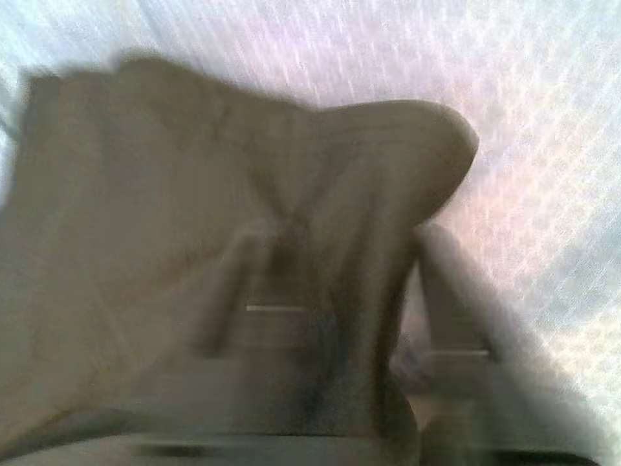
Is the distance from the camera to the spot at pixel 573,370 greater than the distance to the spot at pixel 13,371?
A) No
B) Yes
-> B)
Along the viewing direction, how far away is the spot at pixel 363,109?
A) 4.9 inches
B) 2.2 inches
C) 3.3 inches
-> A)
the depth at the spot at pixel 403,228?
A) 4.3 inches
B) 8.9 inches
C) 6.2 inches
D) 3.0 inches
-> A)
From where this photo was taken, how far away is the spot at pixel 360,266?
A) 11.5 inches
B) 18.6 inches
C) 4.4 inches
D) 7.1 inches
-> C)
